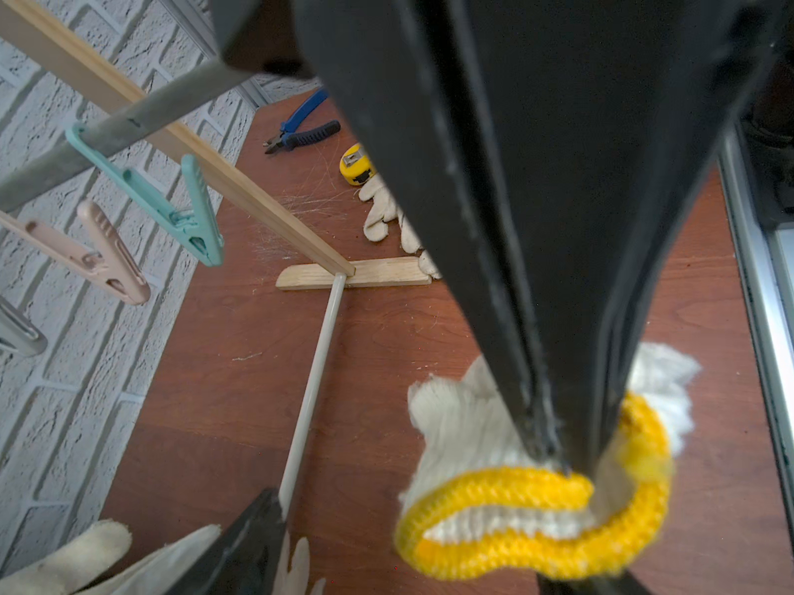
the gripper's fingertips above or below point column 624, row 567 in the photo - above
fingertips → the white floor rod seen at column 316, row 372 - 299 millimetres
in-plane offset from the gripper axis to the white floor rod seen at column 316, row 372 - 103 millimetres to the left / 143 millimetres down
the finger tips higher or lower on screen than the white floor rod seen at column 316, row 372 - lower
